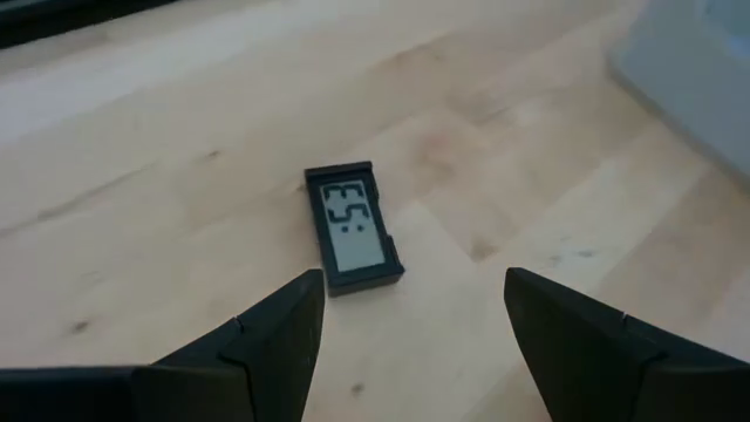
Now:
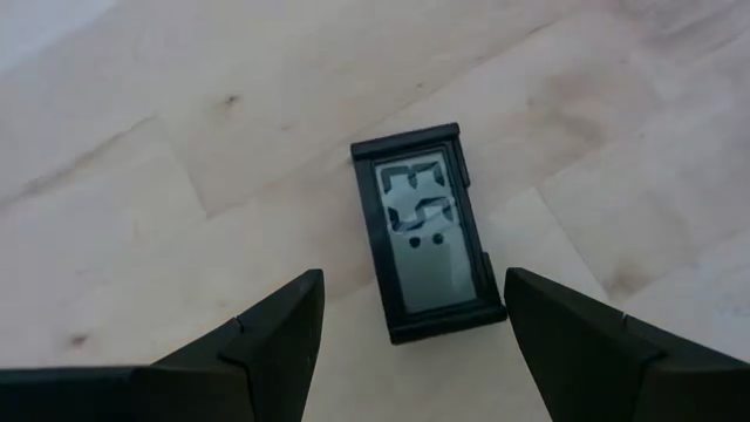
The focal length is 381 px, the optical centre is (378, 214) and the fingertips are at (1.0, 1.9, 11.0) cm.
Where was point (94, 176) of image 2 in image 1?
[102, 204]
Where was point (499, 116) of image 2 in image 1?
[394, 161]
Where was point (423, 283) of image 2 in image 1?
[350, 254]
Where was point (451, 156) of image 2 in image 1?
[367, 180]
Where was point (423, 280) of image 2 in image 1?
[350, 252]
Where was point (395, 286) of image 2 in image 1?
[332, 257]
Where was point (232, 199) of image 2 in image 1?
[215, 217]
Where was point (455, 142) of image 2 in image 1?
[369, 173]
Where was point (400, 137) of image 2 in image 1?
[335, 167]
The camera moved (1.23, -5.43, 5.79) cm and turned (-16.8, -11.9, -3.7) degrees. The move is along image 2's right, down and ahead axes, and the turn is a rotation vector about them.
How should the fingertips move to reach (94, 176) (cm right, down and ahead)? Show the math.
In image 1: (102, 204)
Lens distortion: small
With the camera's turn undone = (102, 204) rotated by (16.8, 11.9, 3.7) degrees = (202, 81)
Shift in x = 202 - 94 = 108 px
Pixels from centre = 202 - 378 = -176 px
Depth = (focal length × move right - pixels from centre × move ahead) / shift = (381 × 1.23 - (-176) × 5.79) / 108 = (468.63 - (-1019.04)) / 108 = 1487.67 / 108 = 13.8 cm
Right of the camera = (x - centre x) × depth / focal length = (94 - 378) × 13.8 / 381 = -10.3 cm
Down from the camera = (y - centre y) × depth / focal length = (176 - 214) × 13.8 / 381 = -1.4 cm
Offset = (right, down, depth) - fingertips = (-10.3, -1.4, 13.8) - (1.0, 1.9, 11.0) = (-11.3, -3.3, 2.8) cm
Between the fingers? no
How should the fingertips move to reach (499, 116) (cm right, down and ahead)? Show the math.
In image 1: (394, 161)
Lens distortion: small
With the camera's turn undone = (394, 161) rotated by (16.8, 11.9, 3.7) degrees = (489, 38)
Shift in y = 38 - 116 = -78 px
Pixels from centre = 38 - 214 = -176 px
Depth = (focal length × move down - pixels from centre × move ahead) / shift = (381 × (-5.43) - (-176) × 5.79) / (-78) = (-2068.83 - (-1019.04)) / (-78) = -1049.79 / (-78) = 13.5 cm
Right of the camera = (x - centre x) × depth / focal length = (499 - 378) × 13.5 / 381 = 4.3 cm
Down from the camera = (y - centre y) × depth / focal length = (116 - 214) × 13.5 / 381 = -3.5 cm
Offset = (right, down, depth) - fingertips = (4.3, -3.5, 13.5) - (1.0, 1.9, 11.0) = (3.3, -5.4, 2.5) cm
Between the fingers? no
